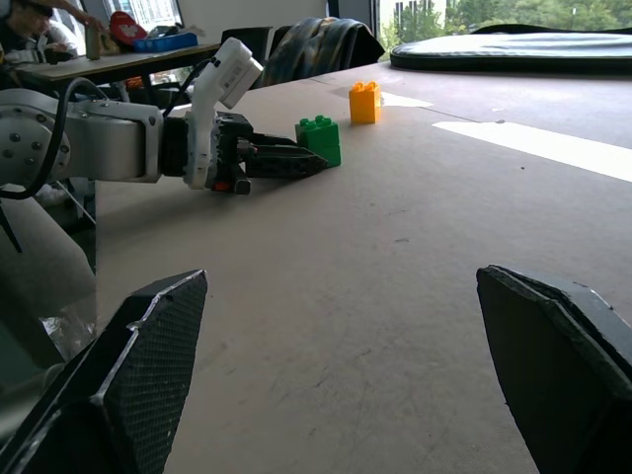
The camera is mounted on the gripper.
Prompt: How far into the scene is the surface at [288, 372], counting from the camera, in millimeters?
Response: 174 mm

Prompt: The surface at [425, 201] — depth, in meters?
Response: 0.287 m

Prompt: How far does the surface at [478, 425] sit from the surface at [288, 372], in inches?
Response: 3.1 in

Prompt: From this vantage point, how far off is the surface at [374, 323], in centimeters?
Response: 19.1 cm

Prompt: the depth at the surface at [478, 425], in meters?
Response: 0.141 m

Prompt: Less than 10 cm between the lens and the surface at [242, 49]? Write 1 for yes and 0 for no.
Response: 0

